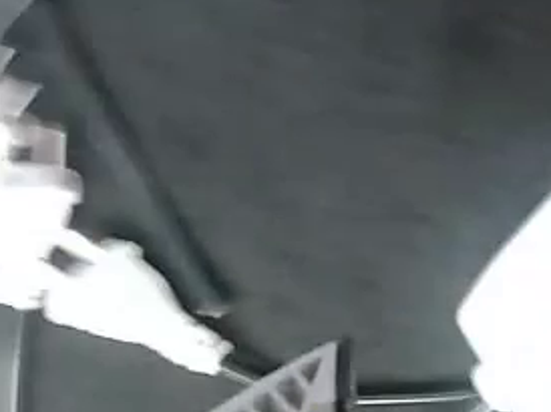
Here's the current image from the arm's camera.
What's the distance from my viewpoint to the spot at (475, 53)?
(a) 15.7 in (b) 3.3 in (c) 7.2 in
c
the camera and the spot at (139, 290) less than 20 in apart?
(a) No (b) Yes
b
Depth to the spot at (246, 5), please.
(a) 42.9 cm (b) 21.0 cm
b
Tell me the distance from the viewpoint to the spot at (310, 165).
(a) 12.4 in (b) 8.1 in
b
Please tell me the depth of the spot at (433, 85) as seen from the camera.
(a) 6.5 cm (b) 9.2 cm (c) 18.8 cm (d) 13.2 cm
c
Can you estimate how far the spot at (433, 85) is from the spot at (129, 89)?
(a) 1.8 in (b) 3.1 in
b
